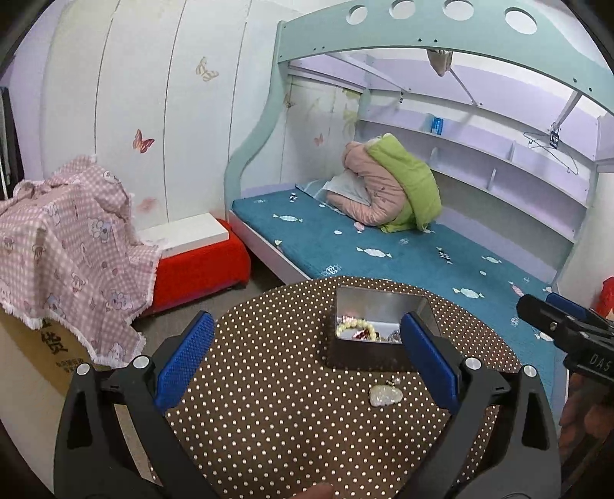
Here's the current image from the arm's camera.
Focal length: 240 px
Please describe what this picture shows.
The picture shows a bedroom in which a gripper with blue pads is positioned over a dotted brown table holding an open box and a small pale object, with a blue-covered bed and lavender shelves behind it.

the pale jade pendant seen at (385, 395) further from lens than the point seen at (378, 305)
No

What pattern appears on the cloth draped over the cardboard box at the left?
The cloth has a pink and white checked pattern.

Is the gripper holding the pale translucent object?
No, the pale translucent object is resting on the table.

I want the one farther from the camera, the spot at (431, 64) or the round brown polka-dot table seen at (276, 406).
The spot at (431, 64)

